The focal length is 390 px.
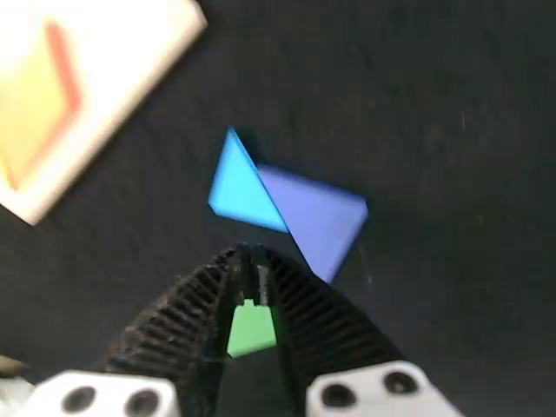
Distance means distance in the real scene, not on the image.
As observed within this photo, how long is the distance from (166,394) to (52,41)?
0.435ft

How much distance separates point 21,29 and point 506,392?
0.306 meters

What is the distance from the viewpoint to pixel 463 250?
0.188m

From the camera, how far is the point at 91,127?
0.522ft

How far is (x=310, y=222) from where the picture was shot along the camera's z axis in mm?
181

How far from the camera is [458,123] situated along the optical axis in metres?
0.160

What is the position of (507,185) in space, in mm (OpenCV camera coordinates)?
(102, -7, 173)

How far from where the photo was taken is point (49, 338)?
0.214 metres

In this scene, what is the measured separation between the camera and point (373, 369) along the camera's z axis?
0.079 metres

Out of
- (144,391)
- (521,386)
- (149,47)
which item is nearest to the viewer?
(144,391)

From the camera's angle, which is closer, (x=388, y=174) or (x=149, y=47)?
(x=149, y=47)

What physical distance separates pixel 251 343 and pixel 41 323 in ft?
0.366

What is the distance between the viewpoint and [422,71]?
150mm

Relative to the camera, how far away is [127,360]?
0.274 feet

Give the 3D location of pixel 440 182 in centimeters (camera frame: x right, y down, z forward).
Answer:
(7.2, -0.8, 17.2)

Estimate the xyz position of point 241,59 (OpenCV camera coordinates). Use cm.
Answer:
(-1.2, -5.3, 14.8)

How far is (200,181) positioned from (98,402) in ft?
0.357

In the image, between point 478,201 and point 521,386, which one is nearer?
point 478,201

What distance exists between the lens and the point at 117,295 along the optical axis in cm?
20.1

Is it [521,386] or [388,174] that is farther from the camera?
[521,386]

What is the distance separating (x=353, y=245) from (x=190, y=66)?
4.19 inches

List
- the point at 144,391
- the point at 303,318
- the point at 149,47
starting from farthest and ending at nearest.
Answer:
the point at 149,47 > the point at 303,318 > the point at 144,391
